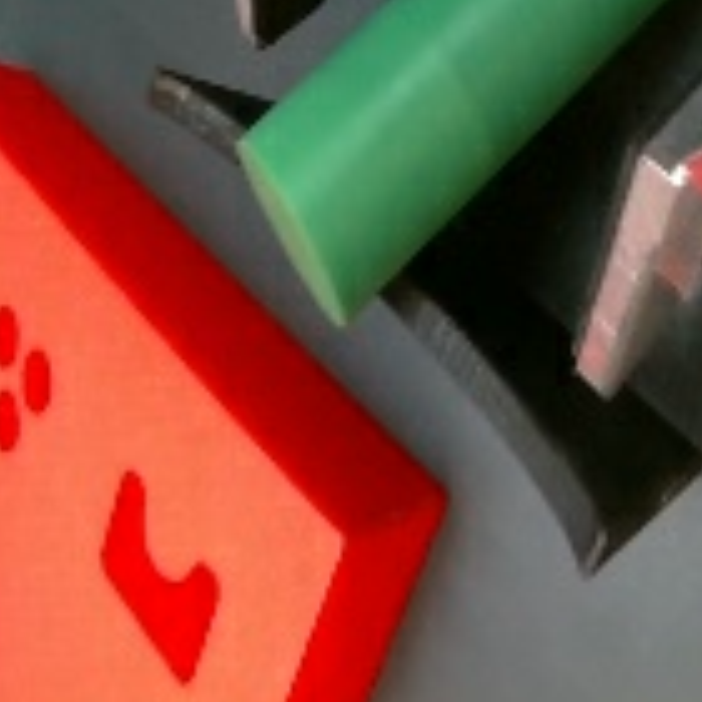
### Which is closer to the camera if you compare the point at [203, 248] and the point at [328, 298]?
the point at [328, 298]

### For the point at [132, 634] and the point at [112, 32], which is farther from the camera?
the point at [112, 32]

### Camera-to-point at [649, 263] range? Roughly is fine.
11 cm

